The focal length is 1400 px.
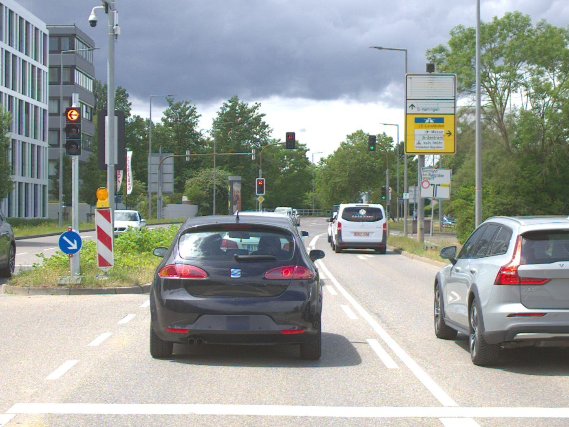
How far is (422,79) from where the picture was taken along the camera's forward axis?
60967mm

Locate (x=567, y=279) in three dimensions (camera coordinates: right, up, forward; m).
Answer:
(2.57, -0.60, 12.70)

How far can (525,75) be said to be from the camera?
74937mm

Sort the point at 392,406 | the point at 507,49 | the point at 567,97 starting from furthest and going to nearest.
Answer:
the point at 507,49 > the point at 567,97 > the point at 392,406

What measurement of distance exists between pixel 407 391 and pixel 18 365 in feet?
13.0

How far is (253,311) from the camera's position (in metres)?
13.1

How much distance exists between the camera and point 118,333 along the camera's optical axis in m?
16.9

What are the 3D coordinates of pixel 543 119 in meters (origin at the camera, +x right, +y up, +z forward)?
(13.52, 4.86, 72.96)

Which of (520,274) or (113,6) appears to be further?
(113,6)

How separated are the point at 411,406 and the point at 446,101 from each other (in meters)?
50.7

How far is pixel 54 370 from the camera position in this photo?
13.0m

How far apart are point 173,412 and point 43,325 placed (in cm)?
792

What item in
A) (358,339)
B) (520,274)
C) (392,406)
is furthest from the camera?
(358,339)

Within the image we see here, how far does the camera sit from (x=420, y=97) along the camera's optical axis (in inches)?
2401

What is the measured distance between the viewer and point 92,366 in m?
13.5

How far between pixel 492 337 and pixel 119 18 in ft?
67.6

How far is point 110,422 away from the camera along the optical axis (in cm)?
1005

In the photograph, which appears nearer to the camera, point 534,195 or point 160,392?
point 160,392

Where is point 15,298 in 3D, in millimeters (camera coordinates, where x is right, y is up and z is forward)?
(-4408, -1385, 22829)

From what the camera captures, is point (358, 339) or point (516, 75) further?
point (516, 75)

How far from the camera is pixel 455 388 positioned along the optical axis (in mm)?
12210

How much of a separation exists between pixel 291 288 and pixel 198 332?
0.98 m

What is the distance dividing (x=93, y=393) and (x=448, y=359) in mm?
4405
